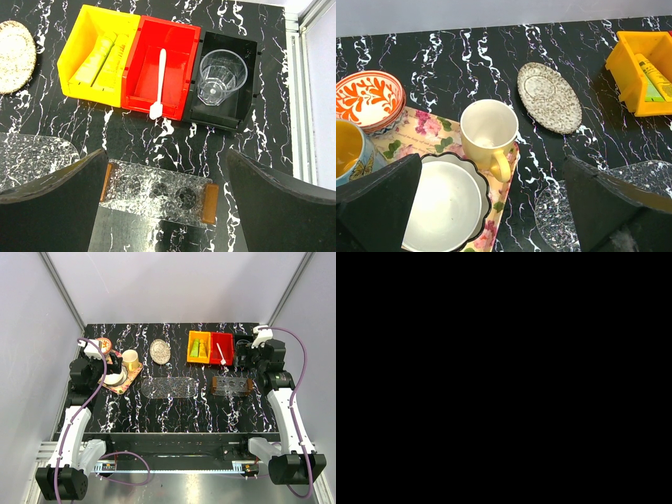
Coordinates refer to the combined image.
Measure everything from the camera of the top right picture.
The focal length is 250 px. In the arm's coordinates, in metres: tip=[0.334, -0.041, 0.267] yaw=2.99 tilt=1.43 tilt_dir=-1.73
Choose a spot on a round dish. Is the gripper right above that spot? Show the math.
Round dish: at (549, 96)
Spot straight below the gripper: (480, 227)
Gap right in the image: about 0.133 m
Gap up in the image: about 0.262 m
Image right, in the arm's axes = (cos(yaw), sin(yaw)) = (cos(2.99), sin(2.99)) = (-0.989, 0.151)
Image up, in the arm's axes = (-sin(yaw), cos(yaw)) = (-0.151, -0.989)
Move = gap right * image right + gap up * image up = 0.133 * (-0.989, 0.151) + 0.262 * (-0.151, -0.989) = (-0.171, -0.239) m
Goal = tip + move = (0.334, -0.041) + (-0.171, -0.239) = (0.163, -0.280) m
Length of the move = sqrt((-0.171)^2 + (-0.239)^2) = 0.294 m
Lined up (within 0.02 m)? 0.294 >= 0.02, so no
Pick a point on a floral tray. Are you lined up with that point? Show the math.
Floral tray: at (426, 136)
Spot straight below the gripper: (480, 227)
Gap right in the image: about -0.099 m
Gap up in the image: about 0.158 m
Image right, in the arm's axes = (cos(yaw), sin(yaw)) = (cos(2.99), sin(2.99)) = (-0.989, 0.151)
Image up, in the arm's axes = (-sin(yaw), cos(yaw)) = (-0.151, -0.989)
Move = gap right * image right + gap up * image up = -0.099 * (-0.989, 0.151) + 0.158 * (-0.151, -0.989) = (0.074, -0.171) m
Goal = tip + move = (0.334, -0.041) + (0.074, -0.171) = (0.408, -0.212) m
Length of the move = sqrt(0.074^2 + (-0.171)^2) = 0.186 m
Lined up (within 0.02 m)? 0.186 >= 0.02, so no
